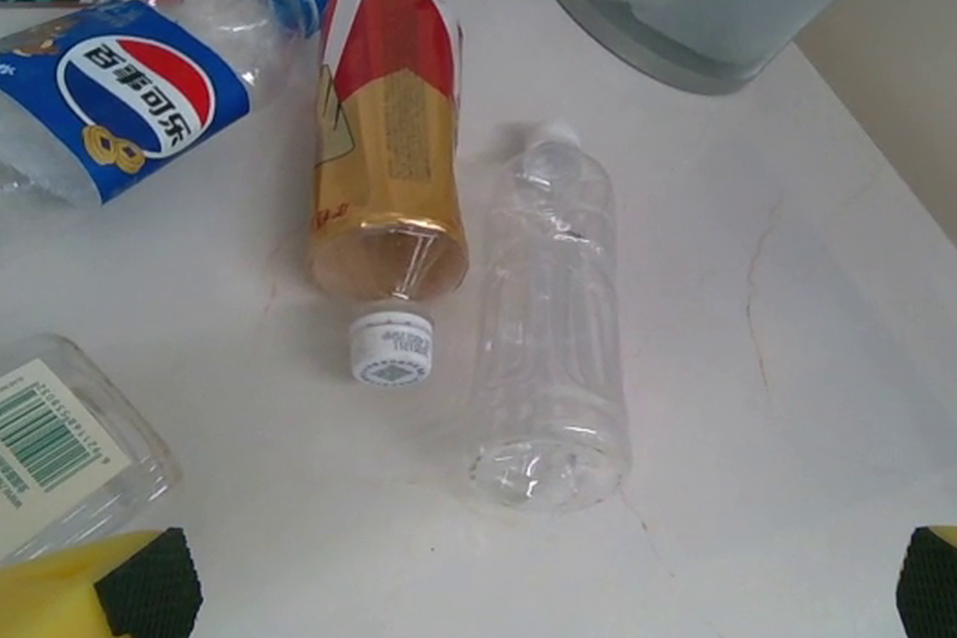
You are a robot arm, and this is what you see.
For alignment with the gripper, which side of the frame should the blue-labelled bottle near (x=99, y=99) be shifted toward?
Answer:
right
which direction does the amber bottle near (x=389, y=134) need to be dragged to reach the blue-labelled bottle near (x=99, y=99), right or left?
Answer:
left
